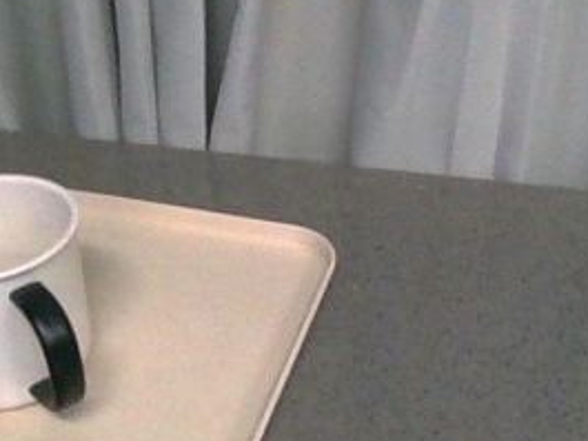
| closer to camera (pixel x=325, y=393 vs pixel x=298, y=142) | Pixel x=325, y=393. |
| d(pixel x=298, y=142, pixel x=325, y=393) | 26 centimeters. |
| distant one of pixel x=358, y=96, pixel x=189, y=388 | Pixel x=358, y=96. |
| depth at pixel x=183, y=111 | 66 centimeters. |
